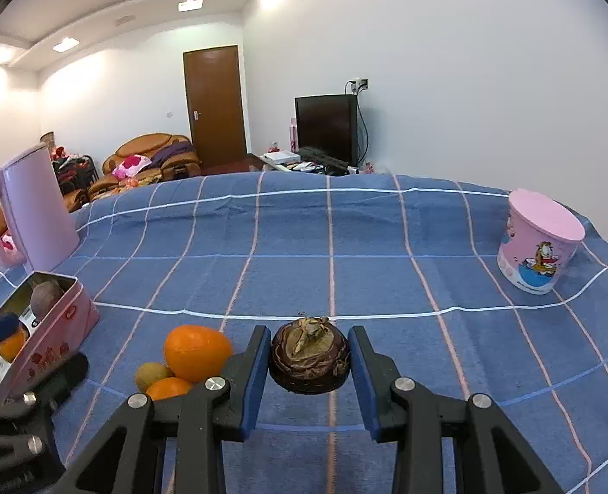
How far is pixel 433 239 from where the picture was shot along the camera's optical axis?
289 millimetres

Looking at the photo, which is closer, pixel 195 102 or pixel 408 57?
pixel 408 57

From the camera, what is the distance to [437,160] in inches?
42.67

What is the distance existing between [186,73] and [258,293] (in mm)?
4390

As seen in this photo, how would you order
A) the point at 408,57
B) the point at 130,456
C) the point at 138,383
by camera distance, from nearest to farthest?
1. the point at 130,456
2. the point at 138,383
3. the point at 408,57

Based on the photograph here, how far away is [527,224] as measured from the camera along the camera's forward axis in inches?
7.41

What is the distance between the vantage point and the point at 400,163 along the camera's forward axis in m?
1.331

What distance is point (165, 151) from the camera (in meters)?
2.978

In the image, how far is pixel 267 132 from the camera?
10.643 ft

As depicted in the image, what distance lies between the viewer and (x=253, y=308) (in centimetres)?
22.1

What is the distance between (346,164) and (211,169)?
9.894 ft

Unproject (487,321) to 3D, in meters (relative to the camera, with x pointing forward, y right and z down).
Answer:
(0.182, 0.158, 0.062)

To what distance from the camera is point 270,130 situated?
3.109 meters

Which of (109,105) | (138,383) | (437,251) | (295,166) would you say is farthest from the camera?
(109,105)

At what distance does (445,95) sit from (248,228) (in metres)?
1.116

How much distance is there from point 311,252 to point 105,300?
24.5 cm

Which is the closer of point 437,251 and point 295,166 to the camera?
point 437,251

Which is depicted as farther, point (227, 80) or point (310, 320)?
point (227, 80)

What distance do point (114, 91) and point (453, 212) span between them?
4.572 m

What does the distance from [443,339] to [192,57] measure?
15.052ft

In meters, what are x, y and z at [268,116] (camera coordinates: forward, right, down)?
(3.055, -0.450, -1.666)

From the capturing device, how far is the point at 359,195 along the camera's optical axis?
1.022ft

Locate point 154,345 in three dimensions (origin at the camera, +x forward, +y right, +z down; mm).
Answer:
(184, -125, 79)
